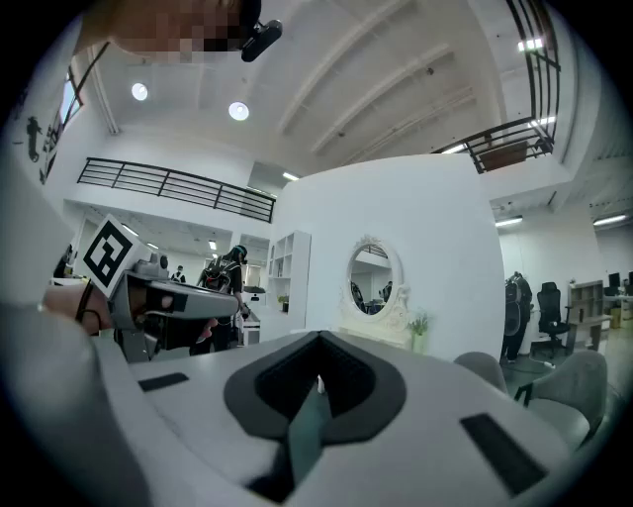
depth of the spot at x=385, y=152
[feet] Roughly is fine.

about 14 feet

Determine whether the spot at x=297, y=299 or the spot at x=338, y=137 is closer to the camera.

the spot at x=297, y=299

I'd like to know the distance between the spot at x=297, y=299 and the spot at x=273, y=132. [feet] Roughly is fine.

about 17 feet

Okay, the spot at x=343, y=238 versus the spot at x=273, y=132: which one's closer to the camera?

the spot at x=343, y=238

